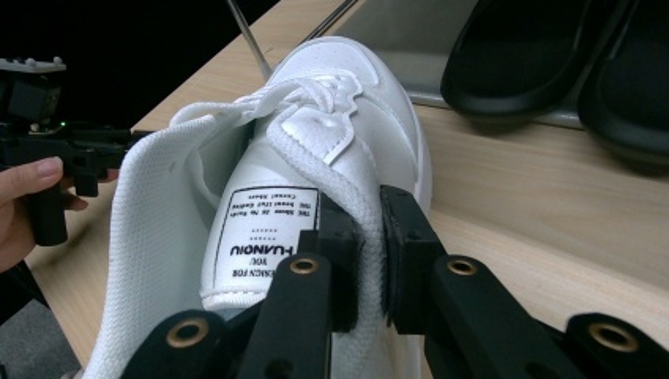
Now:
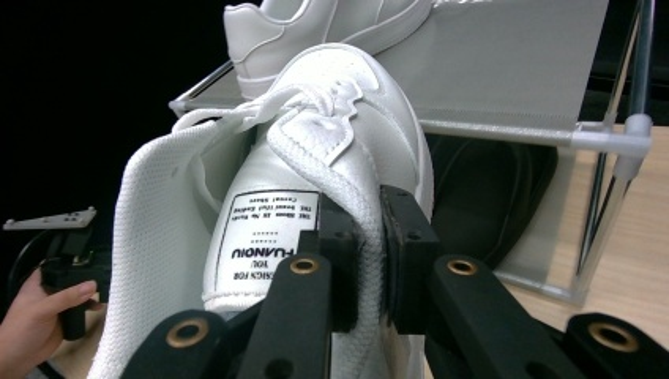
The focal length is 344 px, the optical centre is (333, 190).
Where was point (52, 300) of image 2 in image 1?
[1, 180]
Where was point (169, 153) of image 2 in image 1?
moved
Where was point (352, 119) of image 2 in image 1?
moved
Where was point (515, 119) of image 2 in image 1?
out of view
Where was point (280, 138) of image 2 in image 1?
moved
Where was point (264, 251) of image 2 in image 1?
moved
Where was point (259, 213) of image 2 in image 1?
moved
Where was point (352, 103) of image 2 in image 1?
moved
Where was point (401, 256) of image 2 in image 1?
on the gripper
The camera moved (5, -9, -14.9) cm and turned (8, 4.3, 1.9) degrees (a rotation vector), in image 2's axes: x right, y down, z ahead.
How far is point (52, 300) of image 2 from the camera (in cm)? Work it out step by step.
Match in image 1: (1, 180)
Lens distortion: small
Without the rotation = (1, 180) rotated by (-8, -4.3, -1.9) degrees = (-55, 242)
Disparity in x = -55 - 52 = -107 px
Pixels from centre = -55 - 333 = -388 px
Depth = (focal length * move right - pixels from centre * move ahead) / disparity = (344 * 5 - (-388) * (-14.9)) / (-107) = (1720 - 5781.2) / (-107) = -4061.2 / (-107) = 38.0 cm
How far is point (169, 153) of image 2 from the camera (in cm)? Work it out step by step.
Match in image 1: it moved, so can't triangulate
Estimated depth: about 9.8 cm
